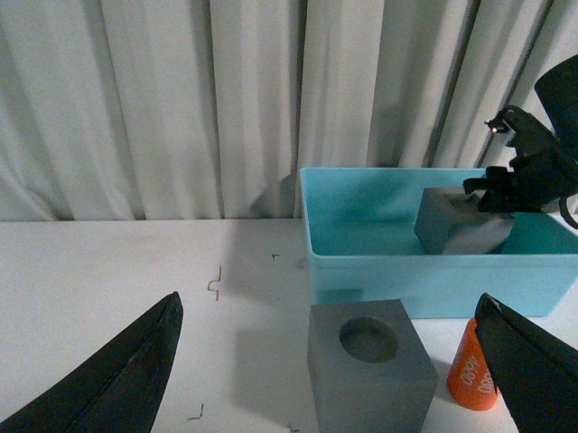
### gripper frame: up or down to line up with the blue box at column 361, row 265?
down

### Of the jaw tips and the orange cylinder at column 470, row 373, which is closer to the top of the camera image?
the jaw tips

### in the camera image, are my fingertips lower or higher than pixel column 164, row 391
higher

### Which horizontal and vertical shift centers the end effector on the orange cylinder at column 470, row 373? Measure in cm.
right: 15.4, down: 20.9

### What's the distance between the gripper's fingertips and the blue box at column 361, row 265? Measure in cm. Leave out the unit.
28.4

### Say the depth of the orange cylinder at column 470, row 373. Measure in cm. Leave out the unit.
32.1

